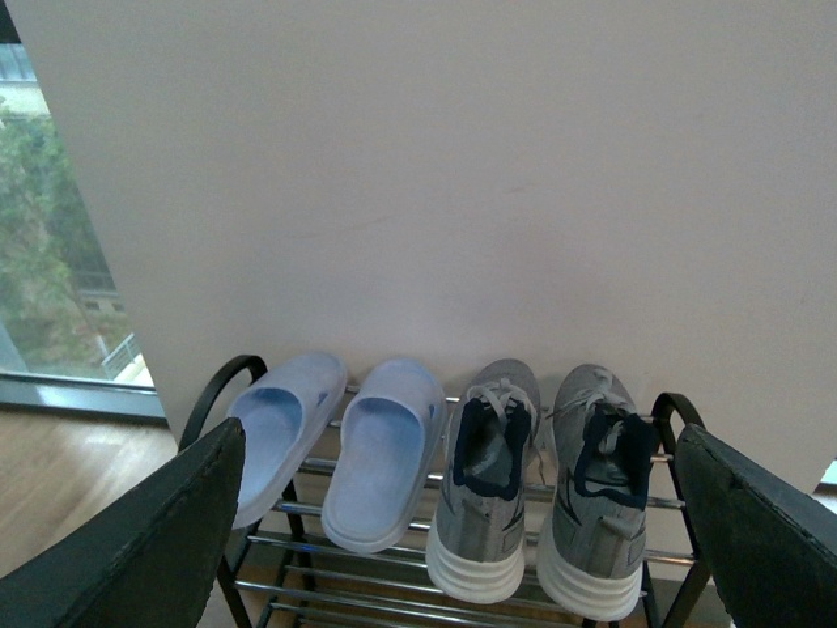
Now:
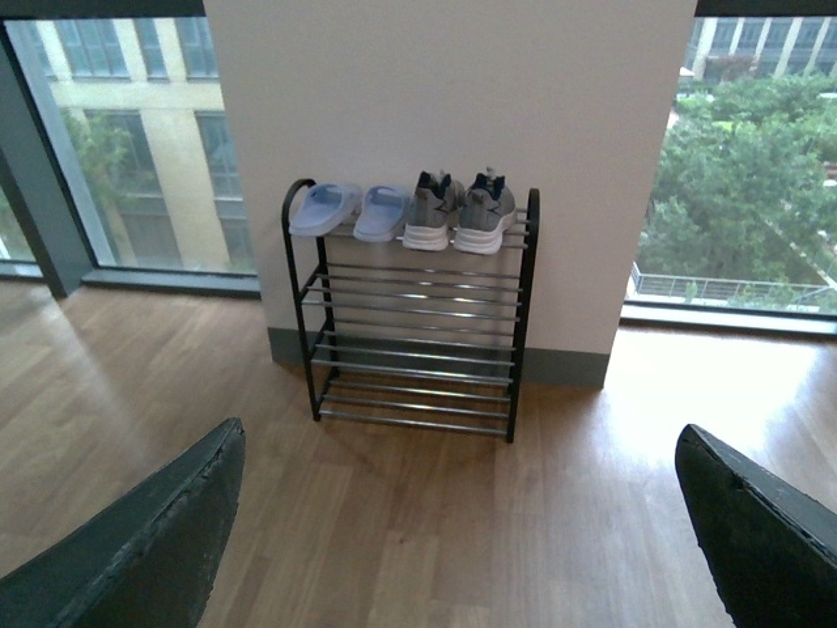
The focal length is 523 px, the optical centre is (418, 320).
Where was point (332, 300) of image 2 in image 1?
hidden
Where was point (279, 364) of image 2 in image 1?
hidden
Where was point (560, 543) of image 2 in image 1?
hidden
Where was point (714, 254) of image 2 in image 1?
hidden
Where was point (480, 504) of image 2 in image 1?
hidden
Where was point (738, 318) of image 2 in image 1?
hidden
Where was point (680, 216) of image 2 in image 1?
hidden
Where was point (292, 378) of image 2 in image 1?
hidden
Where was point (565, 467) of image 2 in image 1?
hidden
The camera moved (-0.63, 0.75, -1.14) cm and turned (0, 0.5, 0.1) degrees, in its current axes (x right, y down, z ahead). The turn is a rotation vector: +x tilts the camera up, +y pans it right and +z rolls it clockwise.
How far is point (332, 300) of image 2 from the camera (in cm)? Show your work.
Same point in image 1: hidden, so can't triangulate
Depth ≈ 136.0 cm
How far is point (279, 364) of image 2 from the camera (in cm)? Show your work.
Same point in image 1: hidden, so can't triangulate
Depth ≈ 150.7 cm
